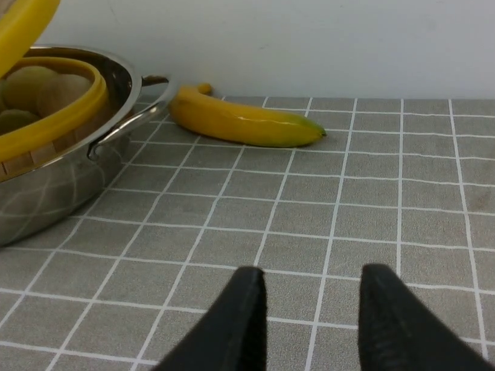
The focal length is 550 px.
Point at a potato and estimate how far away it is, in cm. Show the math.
Position in the image: (67, 86)
Edges: (36, 107), (82, 77)
Apparent span = sqrt((82 - 36)**2 + (107 - 77)**2) = 55 px
True span ~ 4.6 cm
Distance from the camera = focal length * true span / apparent span = 550 * 4.6 / 55 = 46.0 cm
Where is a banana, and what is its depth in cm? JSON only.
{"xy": [234, 122], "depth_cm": 50.0}
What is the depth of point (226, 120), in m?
0.502
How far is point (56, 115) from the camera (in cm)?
39.6
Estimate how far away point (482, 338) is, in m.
0.314
